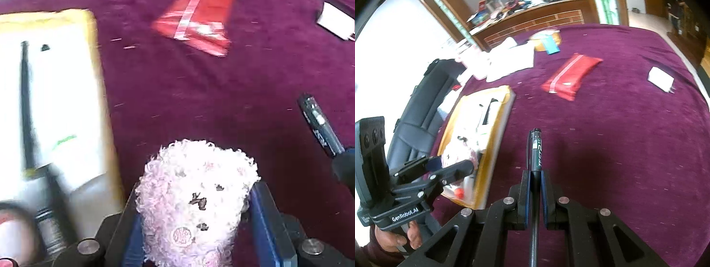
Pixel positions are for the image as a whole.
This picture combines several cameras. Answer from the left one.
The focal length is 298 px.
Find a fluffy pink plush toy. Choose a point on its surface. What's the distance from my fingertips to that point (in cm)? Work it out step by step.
Where the fingertips would meet: at (199, 192), depth ≈ 13.1 cm
Fluffy pink plush toy: at (196, 213), depth ≈ 10.0 cm
Forward = object depth - fingertip depth = 10.0 - 13.1 = -3.1 cm
Right of the fingertips ≈ -0.1 cm
Down from the fingertips ≈ -0.1 cm
Distance = √(forward² + right² + down²) = √((-3.1)² + (-0.1)² + (-0.1)²) = 3.1 cm
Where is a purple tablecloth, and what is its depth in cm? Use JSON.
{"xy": [263, 67], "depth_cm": 34.7}
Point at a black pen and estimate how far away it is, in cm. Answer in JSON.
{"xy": [318, 125], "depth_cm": 17.5}
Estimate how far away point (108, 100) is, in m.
0.268
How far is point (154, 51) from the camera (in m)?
0.315
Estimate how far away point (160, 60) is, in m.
0.310
